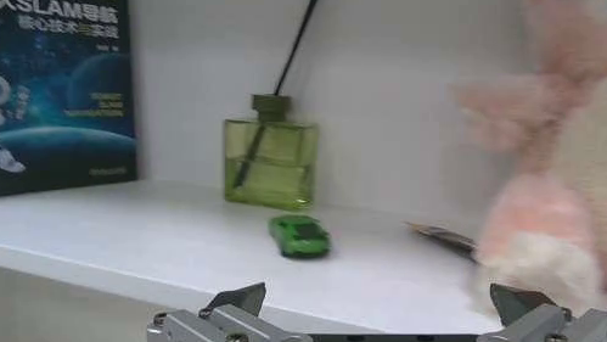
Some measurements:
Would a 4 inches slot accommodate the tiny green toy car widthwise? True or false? True
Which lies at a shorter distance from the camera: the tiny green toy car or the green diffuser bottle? tiny green toy car
